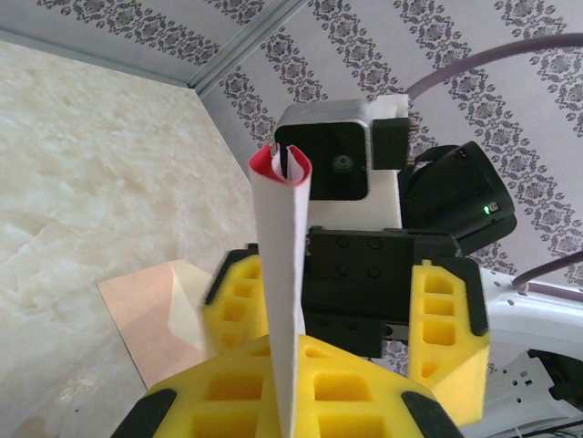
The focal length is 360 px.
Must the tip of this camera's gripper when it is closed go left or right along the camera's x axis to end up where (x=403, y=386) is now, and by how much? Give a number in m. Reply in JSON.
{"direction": "right", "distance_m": 0.021}

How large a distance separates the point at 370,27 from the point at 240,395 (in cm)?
80.3

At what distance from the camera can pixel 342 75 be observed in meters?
0.763

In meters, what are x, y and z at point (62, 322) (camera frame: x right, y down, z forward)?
(-0.210, 0.094, 0.334)

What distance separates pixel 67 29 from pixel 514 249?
87.1 centimetres

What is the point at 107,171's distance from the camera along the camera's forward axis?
478 millimetres

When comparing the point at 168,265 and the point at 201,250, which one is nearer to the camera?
the point at 168,265

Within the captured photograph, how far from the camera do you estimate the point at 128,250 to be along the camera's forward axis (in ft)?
1.443

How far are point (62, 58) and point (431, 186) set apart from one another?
1.800 feet

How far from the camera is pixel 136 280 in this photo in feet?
1.398

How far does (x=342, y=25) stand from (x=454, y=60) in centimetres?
23.8

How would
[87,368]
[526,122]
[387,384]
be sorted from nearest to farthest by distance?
[387,384]
[87,368]
[526,122]

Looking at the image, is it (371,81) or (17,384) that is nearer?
(17,384)

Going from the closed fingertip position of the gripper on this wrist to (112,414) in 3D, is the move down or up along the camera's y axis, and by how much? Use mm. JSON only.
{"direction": "down", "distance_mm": 144}

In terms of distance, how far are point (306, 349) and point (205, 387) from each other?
0.083ft

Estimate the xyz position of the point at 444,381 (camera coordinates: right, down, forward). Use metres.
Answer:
(0.049, 0.049, 0.109)

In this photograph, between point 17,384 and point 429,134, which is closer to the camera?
point 17,384

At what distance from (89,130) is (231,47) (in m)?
0.445

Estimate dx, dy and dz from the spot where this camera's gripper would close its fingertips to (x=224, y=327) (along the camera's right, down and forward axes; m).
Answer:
(-0.025, 0.007, 0.046)

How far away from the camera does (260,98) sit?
2.746ft

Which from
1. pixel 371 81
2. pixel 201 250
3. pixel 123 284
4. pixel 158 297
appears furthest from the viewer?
pixel 371 81

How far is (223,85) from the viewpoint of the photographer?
0.864 m

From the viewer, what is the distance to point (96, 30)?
1.863 ft

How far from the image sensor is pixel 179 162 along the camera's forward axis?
0.627 meters

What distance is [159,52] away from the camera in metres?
0.705

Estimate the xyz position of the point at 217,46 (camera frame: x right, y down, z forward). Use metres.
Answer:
(-0.152, -0.392, 0.795)

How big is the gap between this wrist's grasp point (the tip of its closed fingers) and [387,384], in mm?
33
